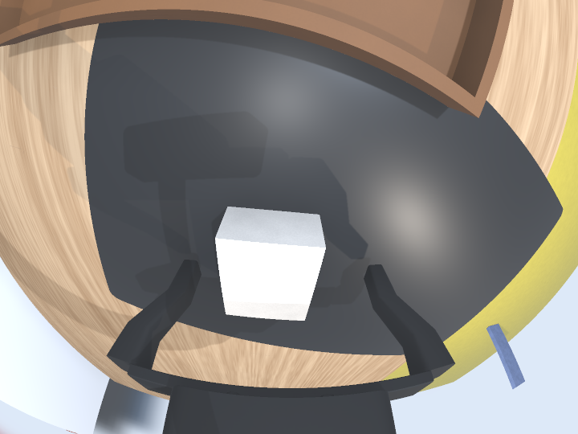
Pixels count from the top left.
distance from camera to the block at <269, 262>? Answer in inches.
4.5
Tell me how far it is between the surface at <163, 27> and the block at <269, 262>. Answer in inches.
5.0
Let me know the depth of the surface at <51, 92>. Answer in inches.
3.1
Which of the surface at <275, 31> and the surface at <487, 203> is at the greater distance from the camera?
surface at <487, 203>
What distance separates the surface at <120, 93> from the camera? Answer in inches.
3.5
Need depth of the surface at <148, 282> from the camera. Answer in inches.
6.7
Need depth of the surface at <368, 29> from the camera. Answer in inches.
3.0
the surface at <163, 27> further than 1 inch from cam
Yes
